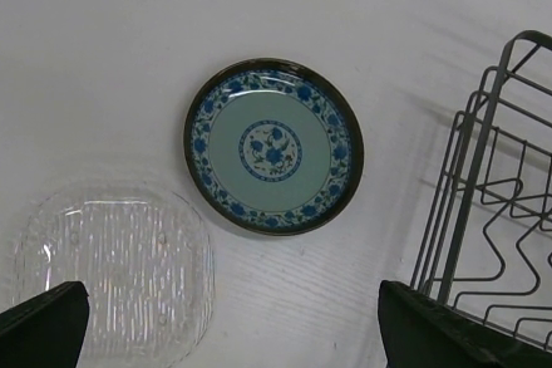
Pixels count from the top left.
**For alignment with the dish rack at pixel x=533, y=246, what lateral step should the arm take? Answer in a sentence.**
I'd say 26.9 cm right.

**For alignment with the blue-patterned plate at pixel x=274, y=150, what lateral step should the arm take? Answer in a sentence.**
I'd say 2.8 cm right.

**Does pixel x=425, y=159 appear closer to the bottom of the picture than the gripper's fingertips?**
No.

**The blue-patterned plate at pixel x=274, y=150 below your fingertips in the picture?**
No.

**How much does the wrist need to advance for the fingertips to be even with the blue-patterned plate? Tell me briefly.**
23.3 cm along the approach axis.

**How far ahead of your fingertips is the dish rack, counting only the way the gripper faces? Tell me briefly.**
About 19.3 cm along the axis.

